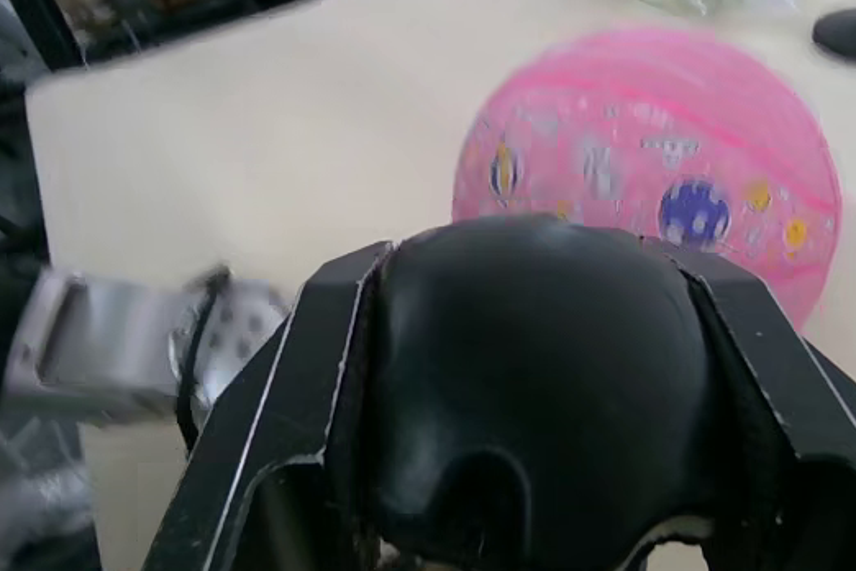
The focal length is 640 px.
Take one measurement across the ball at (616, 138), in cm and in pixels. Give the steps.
True size ≈ 15.2 cm
Edges: (491, 99), (840, 208)
Size in the image = √((840 − 491)² + (208 − 99)²) = 366 px
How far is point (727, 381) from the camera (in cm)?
6.5
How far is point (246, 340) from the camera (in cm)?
26.8
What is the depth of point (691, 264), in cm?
7.7
